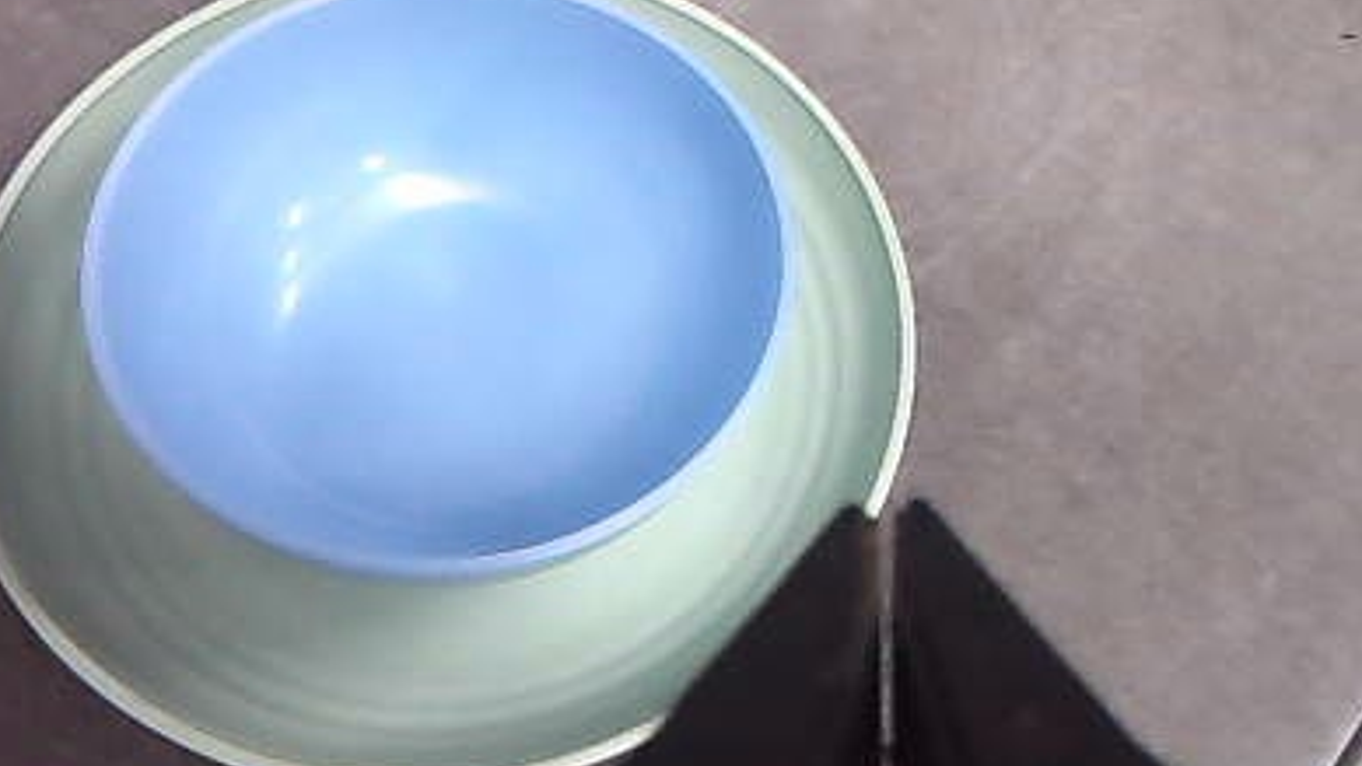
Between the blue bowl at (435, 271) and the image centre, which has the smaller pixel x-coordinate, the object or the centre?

The object.

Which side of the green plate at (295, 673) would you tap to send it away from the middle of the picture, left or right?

Right.

